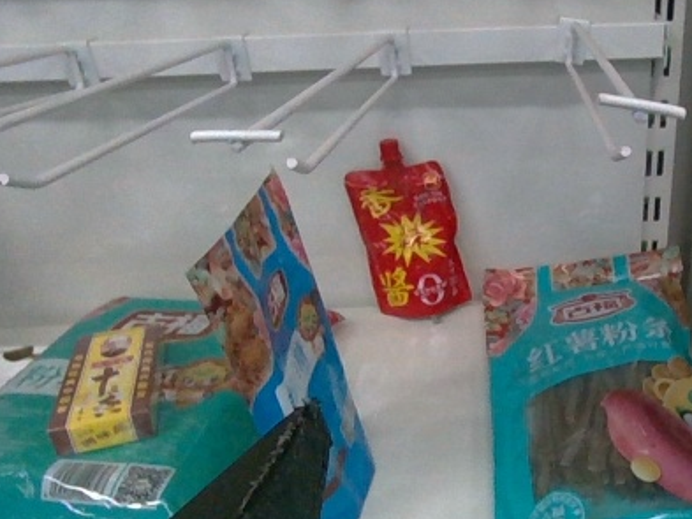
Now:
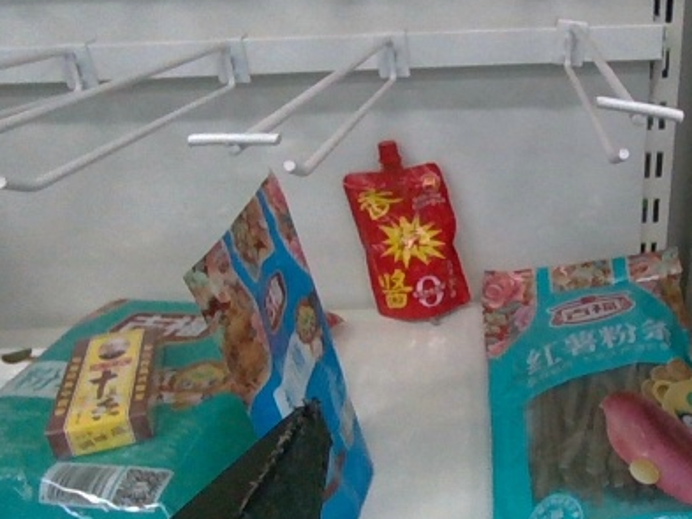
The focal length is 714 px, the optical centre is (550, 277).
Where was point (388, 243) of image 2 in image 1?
[389, 241]
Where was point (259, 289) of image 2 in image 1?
[261, 286]
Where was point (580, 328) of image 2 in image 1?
[581, 326]
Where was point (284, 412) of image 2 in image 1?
[286, 410]
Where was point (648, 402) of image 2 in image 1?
[649, 399]
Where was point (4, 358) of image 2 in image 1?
[6, 355]
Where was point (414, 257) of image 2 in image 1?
[415, 255]
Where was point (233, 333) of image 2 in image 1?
[235, 330]
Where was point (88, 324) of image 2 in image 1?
[90, 322]
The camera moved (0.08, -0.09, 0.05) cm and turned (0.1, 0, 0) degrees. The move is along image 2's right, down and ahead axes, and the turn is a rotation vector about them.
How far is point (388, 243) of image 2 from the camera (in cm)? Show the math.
In image 1: (389, 241)
Lens distortion: small
Without the rotation = (389, 241) rotated by (-0.1, 0, 0) degrees = (389, 242)
Parallax in x = 389 - 388 = 1 px, too small to triangulate
Depth by eye ≈ 68.2 cm
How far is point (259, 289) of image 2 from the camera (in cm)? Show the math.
In image 1: (261, 286)
Lens distortion: small
Without the rotation = (261, 286) rotated by (-0.1, 0, 0) degrees = (261, 287)
Parallax in x = 261 - 259 = 2 px, too small to triangulate
Depth by eye ≈ 41.5 cm
